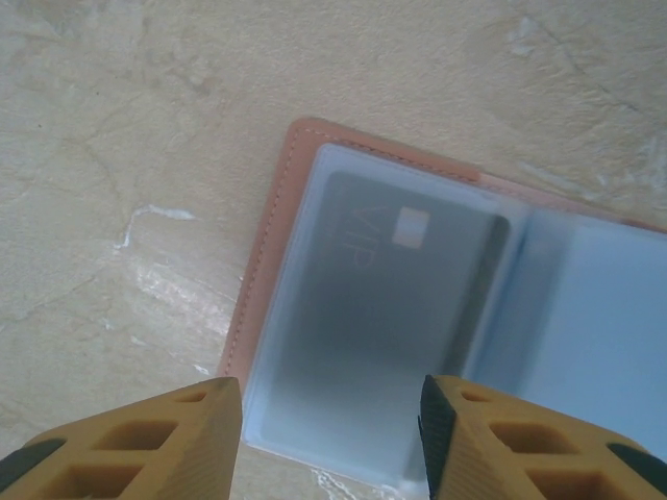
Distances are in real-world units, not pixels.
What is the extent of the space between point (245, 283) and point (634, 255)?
114mm

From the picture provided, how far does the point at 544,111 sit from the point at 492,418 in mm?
92

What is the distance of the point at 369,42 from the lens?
0.402 feet

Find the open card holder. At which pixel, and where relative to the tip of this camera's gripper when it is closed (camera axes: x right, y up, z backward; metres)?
[270, 250], offset (-0.020, 0.033, -0.037)

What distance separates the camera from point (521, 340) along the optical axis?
0.119 m

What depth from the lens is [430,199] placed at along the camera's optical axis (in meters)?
0.118

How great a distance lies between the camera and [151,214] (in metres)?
0.134

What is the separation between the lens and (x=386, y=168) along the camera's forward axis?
120 mm

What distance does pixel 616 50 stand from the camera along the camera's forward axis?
116 mm

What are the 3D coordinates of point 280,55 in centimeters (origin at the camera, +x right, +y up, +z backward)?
(-1.5, 5.9, -12.5)

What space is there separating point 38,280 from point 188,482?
114 millimetres

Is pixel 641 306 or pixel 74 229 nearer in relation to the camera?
pixel 641 306

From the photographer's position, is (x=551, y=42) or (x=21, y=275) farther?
(x=21, y=275)

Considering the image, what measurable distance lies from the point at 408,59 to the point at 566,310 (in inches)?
3.41

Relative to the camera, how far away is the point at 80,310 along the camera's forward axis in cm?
14.1

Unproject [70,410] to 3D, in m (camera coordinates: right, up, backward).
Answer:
(-0.093, -0.058, -0.145)

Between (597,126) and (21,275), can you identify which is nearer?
(597,126)

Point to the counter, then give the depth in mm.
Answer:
(115, 156), 134 mm

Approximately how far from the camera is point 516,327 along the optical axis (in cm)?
11.9
